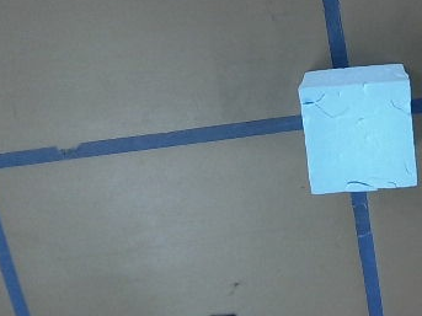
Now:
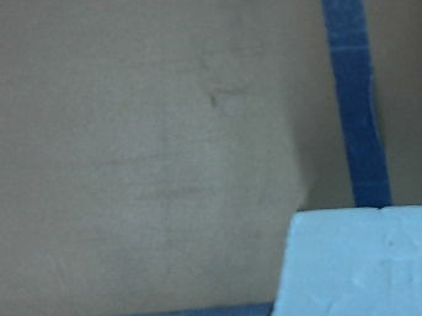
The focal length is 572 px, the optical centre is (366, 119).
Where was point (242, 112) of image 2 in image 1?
[285, 22]
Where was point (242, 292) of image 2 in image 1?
[281, 110]
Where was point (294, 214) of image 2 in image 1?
[304, 73]
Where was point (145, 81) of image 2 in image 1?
[244, 9]
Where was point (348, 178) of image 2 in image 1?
[329, 53]
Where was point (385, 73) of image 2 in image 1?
[344, 5]
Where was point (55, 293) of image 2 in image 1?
[193, 113]
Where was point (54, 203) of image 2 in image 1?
[198, 66]
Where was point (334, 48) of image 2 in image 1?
out of view
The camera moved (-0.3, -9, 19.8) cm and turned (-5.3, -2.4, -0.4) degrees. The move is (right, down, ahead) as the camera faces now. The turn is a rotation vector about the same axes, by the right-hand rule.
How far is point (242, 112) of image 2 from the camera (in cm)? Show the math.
Same point in image 1: (285, 22)
Lens distortion: small
Without the rotation = (285, 22) rotated by (5.3, 2.4, 0.4) degrees = (309, -33)
Disparity in y = -33 - 112 = -145 px
Pixels from centre = -33 - 119 = -152 px
Depth = (focal length × move down - pixels from centre × move ahead) / disparity = (572 × (-9) - (-152) × 19.8) / (-145) = (-5148 - (-3009.6)) / (-145) = -2138.4 / (-145) = 14.7 cm
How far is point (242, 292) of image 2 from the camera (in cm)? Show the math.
Same point in image 1: (281, 110)
Lens distortion: small
Without the rotation = (281, 110) rotated by (5.3, 2.4, 0.4) degrees = (305, 57)
Disparity in y = 57 - 292 = -235 px
Pixels from centre = 57 - 119 = -62 px
Depth = (focal length × move down - pixels from centre × move ahead) / disparity = (572 × (-9) - (-62) × 19.8) / (-235) = (-5148 - (-1227.6)) / (-235) = -3920.4 / (-235) = 16.7 cm
